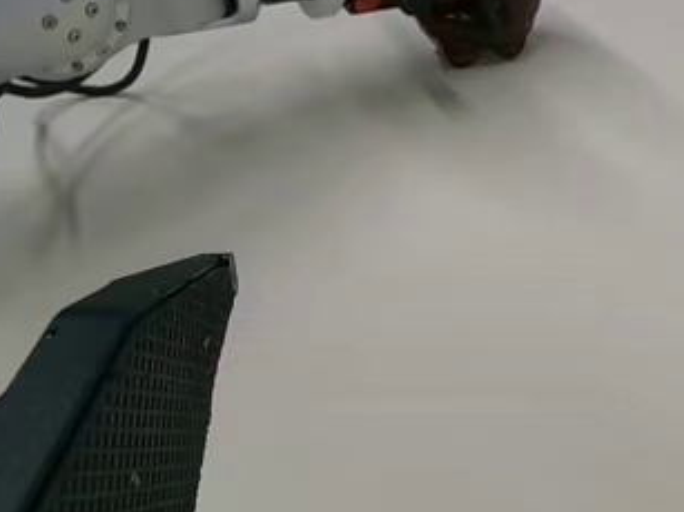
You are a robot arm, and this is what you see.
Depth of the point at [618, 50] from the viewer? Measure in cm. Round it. 43
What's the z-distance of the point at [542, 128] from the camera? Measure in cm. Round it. 38
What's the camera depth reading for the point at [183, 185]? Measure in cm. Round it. 39
